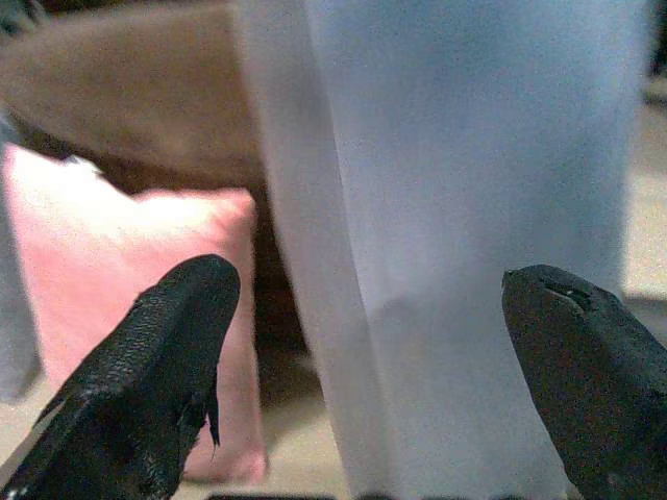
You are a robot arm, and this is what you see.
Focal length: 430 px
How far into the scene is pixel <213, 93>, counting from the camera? Roughly 39.5 cm
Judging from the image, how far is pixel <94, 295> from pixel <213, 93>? Roughly 21.2 cm
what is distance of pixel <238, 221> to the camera Roughly 34.3 cm
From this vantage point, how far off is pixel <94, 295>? Roughly 37.2 cm
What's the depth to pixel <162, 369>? Roughly 6.4 cm
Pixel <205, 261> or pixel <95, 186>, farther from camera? Pixel <95, 186>
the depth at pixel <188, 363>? Roughly 7.2 cm
